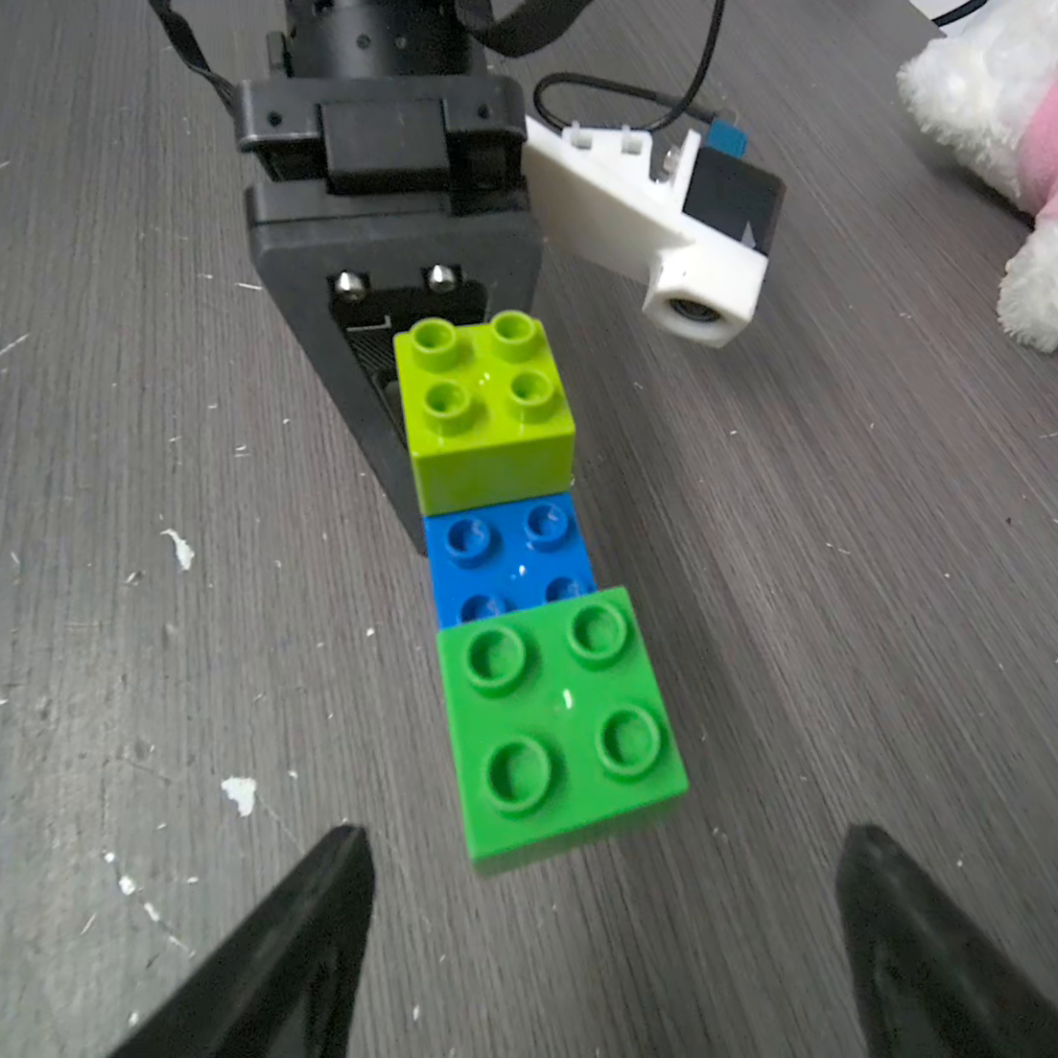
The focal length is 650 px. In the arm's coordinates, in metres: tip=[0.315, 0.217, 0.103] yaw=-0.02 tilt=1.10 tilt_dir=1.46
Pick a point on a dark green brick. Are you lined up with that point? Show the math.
Dark green brick: pixel (561, 723)
Where the gripper would land if lowered straight down: (629, 855)
Error right in the image ~ -0.012 m
Error up in the image ~ 0.014 m
Image right, in the arm's axes = (cos(yaw), sin(yaw)) = (cos(-0.02), sin(-0.02)) = (1.000, -0.020)
Image up, in the arm's axes = (-sin(yaw), cos(yaw)) = (0.020, 1.000)
Move = error right * image right + error up * image up = -0.012 * (1.000, -0.020) + 0.014 * (0.020, 1.000) = (-0.012, 0.014) m
Target = tip + move = (0.315, 0.217) + (-0.012, 0.014) = (0.303, 0.231) m
Length of the move = sqrt((-0.012)**2 + 0.014**2) = 0.018 m
Lined up (within 0.02 m)? 0.018 < 0.02, so yes
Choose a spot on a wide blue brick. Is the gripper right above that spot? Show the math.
Wide blue brick: pixel (512, 553)
Where the gripper would land if lowered straight down: (629, 855)
Error right in the image ~ -0.023 m
Error up in the image ~ 0.051 m
Image right, in the arm's axes = (cos(yaw), sin(yaw)) = (cos(-0.02), sin(-0.02)) = (1.000, -0.020)
Image up, in the arm's axes = (-sin(yaw), cos(yaw)) = (0.020, 1.000)
Move = error right * image right + error up * image up = -0.023 * (1.000, -0.020) + 0.051 * (0.020, 1.000) = (-0.022, 0.051) m
Target = tip + move = (0.315, 0.217) + (-0.022, 0.051) = (0.293, 0.268) m
Length of the move = sqrt((-0.022)**2 + 0.051**2) = 0.056 m
Lined up (within 0.02 m)? 0.056 >= 0.02, so no
